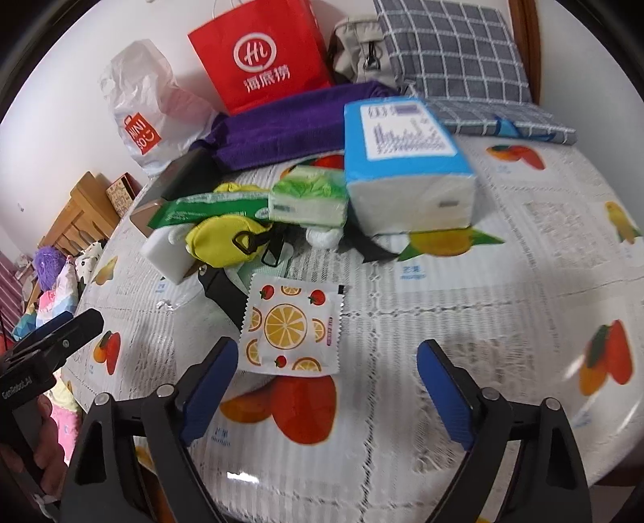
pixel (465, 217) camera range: 16.3 cm
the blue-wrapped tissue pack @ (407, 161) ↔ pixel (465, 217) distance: 6.3 cm
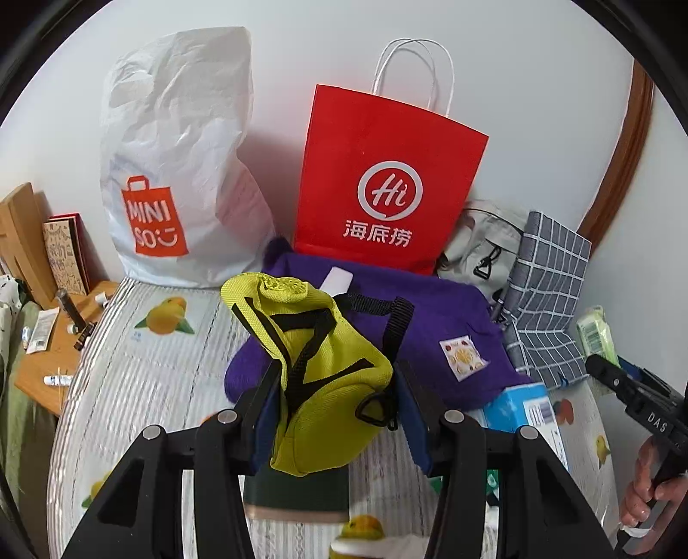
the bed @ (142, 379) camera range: 22.9 cm
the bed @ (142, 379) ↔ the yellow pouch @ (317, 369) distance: 24.9 cm
